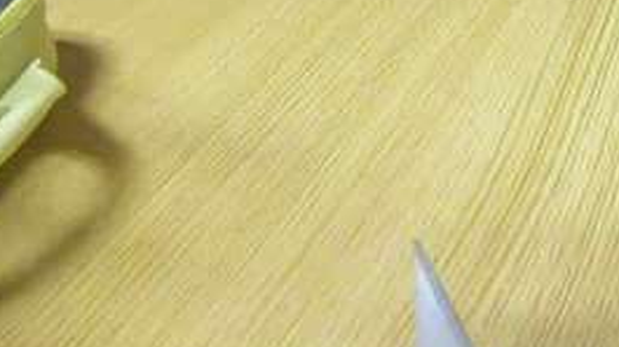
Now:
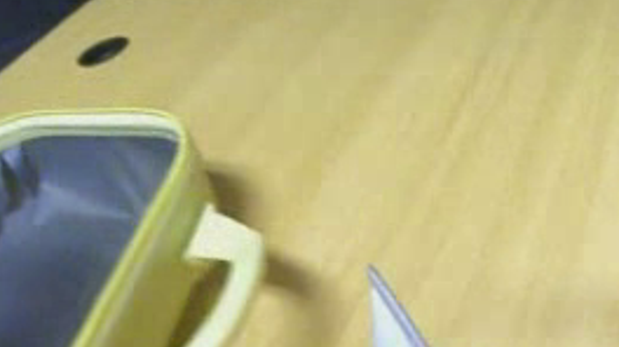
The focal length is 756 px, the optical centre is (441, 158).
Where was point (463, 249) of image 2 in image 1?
[291, 139]
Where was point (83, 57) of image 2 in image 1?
out of view
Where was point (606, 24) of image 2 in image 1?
out of view
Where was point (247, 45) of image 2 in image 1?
out of view
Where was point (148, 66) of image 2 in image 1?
out of view
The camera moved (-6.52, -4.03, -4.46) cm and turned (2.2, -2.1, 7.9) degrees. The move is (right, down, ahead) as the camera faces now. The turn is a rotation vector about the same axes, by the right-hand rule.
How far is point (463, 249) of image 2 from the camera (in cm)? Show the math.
Match in image 1: (291, 139)
Lens distortion: too large to triangulate
Depth by eye ≈ 37.7 cm
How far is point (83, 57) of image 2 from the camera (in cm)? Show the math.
Match in image 1: out of view, so can't triangulate
Depth by eye ≈ 69.3 cm
